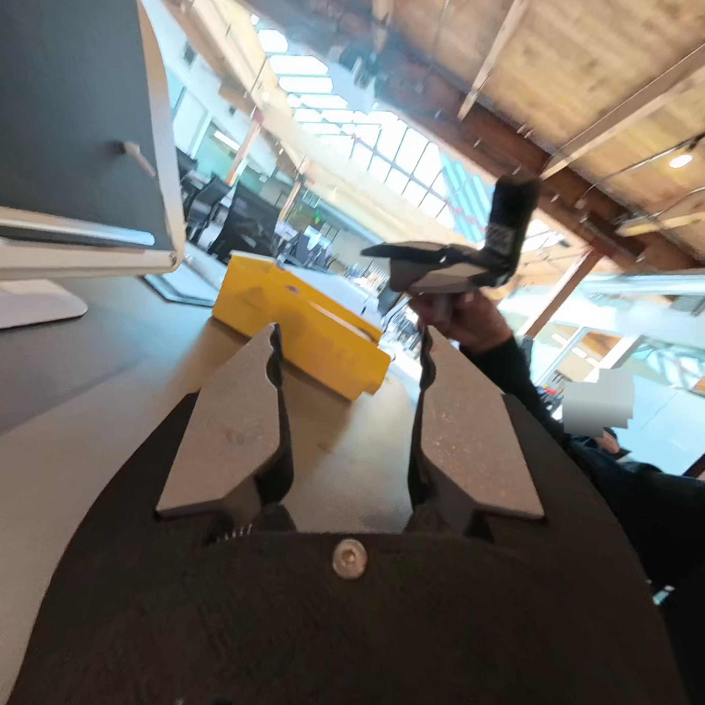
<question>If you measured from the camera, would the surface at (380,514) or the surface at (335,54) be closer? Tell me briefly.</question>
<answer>The surface at (380,514), by the look of it.</answer>
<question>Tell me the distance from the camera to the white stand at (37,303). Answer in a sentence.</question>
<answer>I'd say 25.5 centimetres.</answer>
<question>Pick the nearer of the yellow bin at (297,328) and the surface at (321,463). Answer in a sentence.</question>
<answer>The surface at (321,463) is closer.</answer>
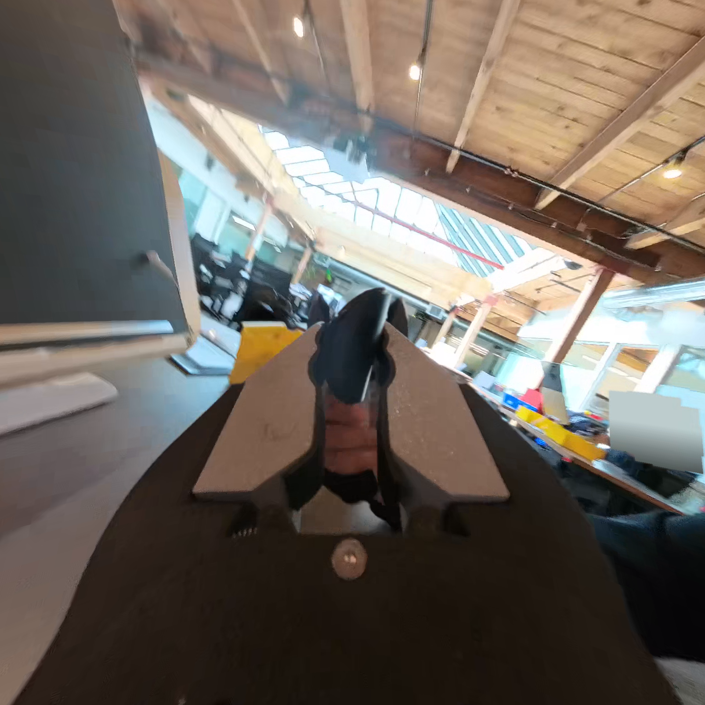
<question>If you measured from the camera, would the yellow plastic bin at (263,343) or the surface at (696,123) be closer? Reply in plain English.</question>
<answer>The yellow plastic bin at (263,343), by the look of it.</answer>
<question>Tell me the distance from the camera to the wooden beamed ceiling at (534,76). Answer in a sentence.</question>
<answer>I'd say 258.0 centimetres.</answer>
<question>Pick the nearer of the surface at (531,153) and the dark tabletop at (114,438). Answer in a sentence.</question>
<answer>The dark tabletop at (114,438) is closer.</answer>
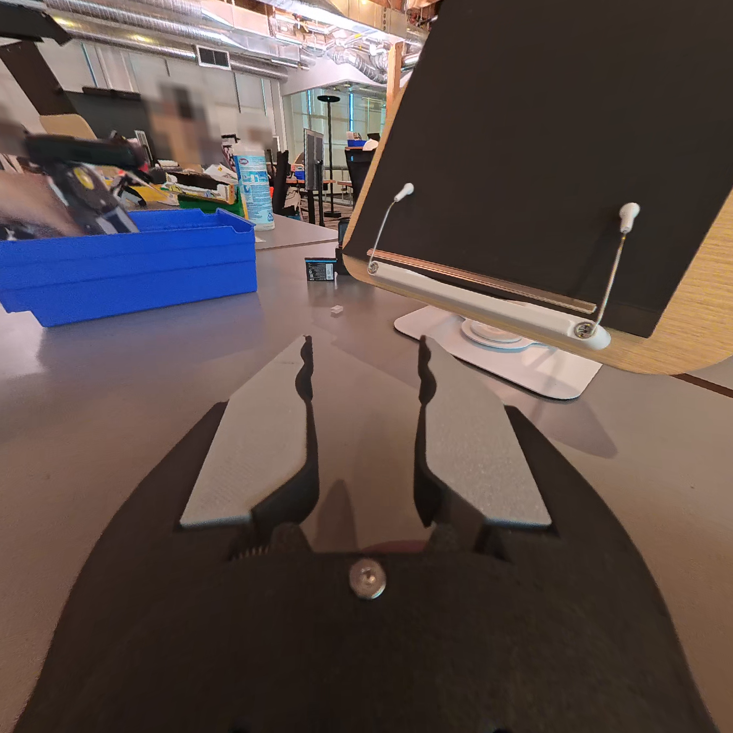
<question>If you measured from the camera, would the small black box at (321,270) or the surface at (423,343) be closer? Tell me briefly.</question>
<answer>The surface at (423,343), by the look of it.</answer>
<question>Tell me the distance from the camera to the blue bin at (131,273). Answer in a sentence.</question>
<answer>I'd say 39.4 centimetres.</answer>
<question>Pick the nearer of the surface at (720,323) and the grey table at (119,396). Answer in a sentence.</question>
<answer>The surface at (720,323) is closer.</answer>
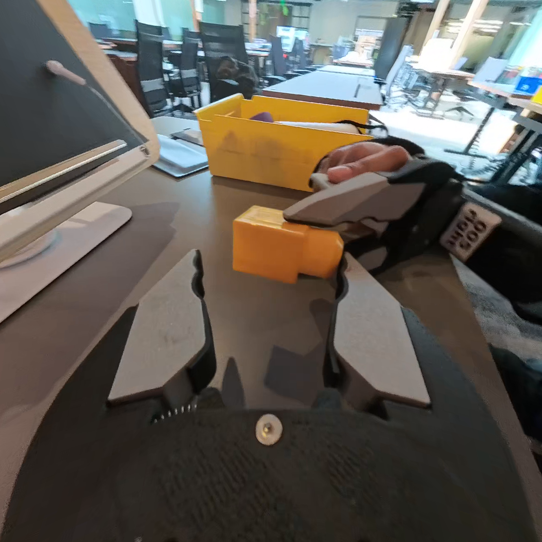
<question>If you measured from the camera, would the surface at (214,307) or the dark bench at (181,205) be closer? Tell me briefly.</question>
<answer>The surface at (214,307), by the look of it.</answer>
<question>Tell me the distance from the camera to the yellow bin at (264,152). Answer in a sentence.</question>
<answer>I'd say 37.3 centimetres.</answer>
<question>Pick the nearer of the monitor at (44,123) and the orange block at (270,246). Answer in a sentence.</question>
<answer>The orange block is closer.</answer>
